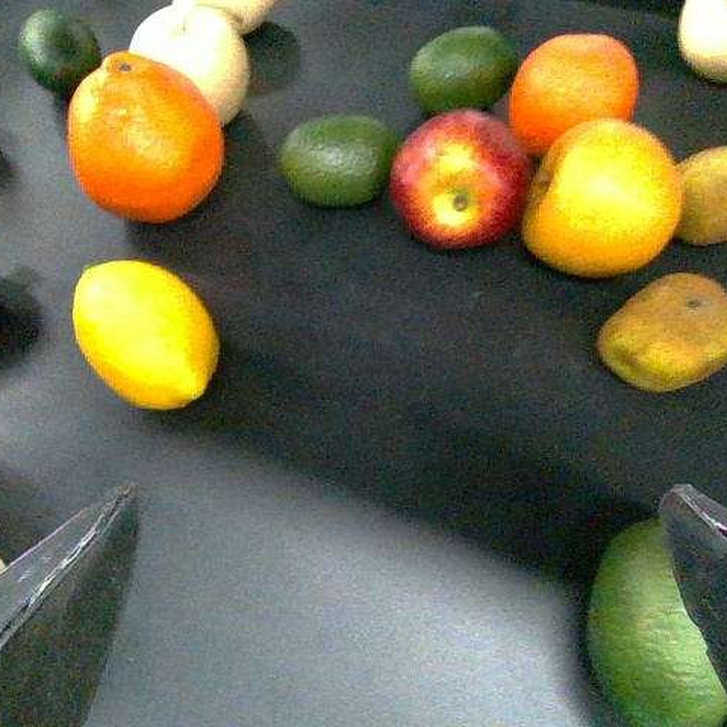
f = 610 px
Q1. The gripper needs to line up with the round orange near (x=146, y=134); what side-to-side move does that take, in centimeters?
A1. left by 12 centimeters

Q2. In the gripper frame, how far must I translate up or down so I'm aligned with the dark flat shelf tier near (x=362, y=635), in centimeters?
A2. down by 16 centimeters

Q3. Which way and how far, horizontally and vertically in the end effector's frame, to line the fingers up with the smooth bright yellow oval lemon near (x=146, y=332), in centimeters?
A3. left by 10 centimeters; down by 6 centimeters

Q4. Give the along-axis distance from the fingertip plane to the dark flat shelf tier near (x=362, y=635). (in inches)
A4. 4 inches

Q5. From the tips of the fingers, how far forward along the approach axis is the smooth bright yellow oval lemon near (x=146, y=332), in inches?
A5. 7 inches

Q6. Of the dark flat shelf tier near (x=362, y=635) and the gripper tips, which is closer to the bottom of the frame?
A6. the dark flat shelf tier near (x=362, y=635)

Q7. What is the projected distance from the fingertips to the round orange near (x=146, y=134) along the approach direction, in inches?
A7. 11 inches

